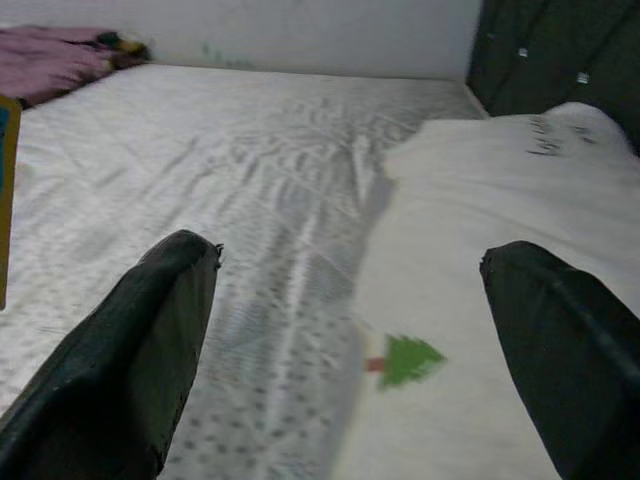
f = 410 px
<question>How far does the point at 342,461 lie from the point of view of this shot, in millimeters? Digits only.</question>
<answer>251</answer>
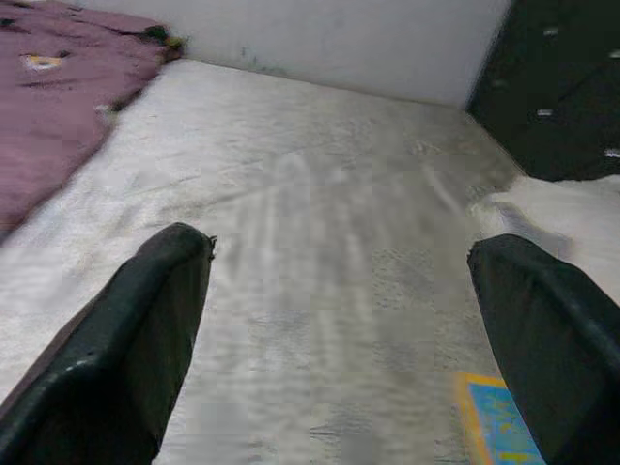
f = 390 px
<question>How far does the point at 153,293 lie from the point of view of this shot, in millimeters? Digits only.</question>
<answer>67</answer>
